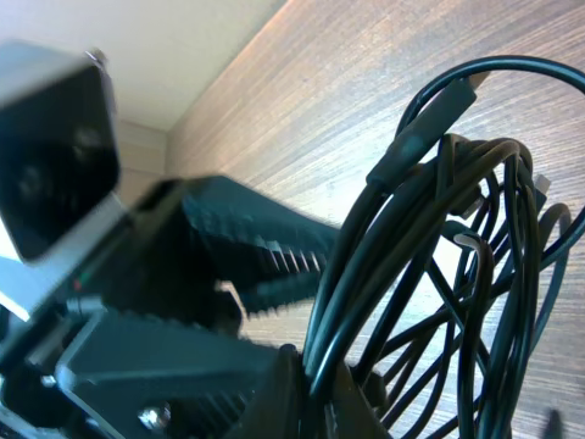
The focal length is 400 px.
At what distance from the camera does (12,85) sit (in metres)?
0.091

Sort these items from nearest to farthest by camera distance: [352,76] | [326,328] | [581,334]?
1. [326,328]
2. [581,334]
3. [352,76]

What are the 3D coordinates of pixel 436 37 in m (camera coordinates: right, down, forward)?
(0.116, -0.146, 0.309)

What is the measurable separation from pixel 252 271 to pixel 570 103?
20.7cm

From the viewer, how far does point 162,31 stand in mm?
621

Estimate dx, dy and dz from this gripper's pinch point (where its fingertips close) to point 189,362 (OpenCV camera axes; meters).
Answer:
(-0.030, 0.001, 0.004)

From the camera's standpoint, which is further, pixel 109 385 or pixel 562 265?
pixel 562 265

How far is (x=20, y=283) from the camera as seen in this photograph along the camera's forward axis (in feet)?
0.425

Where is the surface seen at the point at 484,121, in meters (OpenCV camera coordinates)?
(0.133, -0.068, 0.265)

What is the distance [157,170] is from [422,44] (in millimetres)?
758

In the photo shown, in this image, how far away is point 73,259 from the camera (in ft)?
0.446

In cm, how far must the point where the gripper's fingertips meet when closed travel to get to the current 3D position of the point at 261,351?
1.3

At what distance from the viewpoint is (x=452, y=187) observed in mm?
89

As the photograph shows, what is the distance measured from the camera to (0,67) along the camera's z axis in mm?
96

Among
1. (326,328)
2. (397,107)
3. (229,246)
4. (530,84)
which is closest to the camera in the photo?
(326,328)

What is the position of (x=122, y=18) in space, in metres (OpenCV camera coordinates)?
(-0.253, -0.299, 0.598)

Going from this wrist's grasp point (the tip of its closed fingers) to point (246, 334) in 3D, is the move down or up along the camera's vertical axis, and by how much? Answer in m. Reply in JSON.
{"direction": "down", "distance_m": 0.113}

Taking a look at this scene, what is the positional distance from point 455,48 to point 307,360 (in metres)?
0.291

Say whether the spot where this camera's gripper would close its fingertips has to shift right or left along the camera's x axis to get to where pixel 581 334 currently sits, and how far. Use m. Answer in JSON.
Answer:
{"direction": "right", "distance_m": 0.150}

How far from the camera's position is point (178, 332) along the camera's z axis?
4.13 inches

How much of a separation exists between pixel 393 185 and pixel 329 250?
47mm

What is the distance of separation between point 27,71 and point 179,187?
67 millimetres

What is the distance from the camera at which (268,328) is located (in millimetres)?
468

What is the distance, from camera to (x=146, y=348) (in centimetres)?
10.2

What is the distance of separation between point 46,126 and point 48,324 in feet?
0.190

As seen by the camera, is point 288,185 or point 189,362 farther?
point 288,185

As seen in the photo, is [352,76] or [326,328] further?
[352,76]
